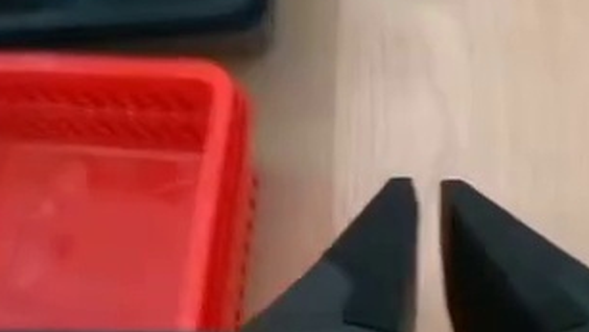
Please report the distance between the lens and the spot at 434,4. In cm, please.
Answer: It's 22.0 cm away.
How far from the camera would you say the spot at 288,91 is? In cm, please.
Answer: Roughly 22.7 cm from the viewpoint.
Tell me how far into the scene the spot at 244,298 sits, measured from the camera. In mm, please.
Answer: The spot at 244,298 sits about 214 mm away.
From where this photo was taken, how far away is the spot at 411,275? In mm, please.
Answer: Estimated at 77 mm.
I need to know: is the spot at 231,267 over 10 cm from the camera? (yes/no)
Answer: Yes
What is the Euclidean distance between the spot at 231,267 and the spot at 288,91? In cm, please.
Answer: approx 7.8 cm
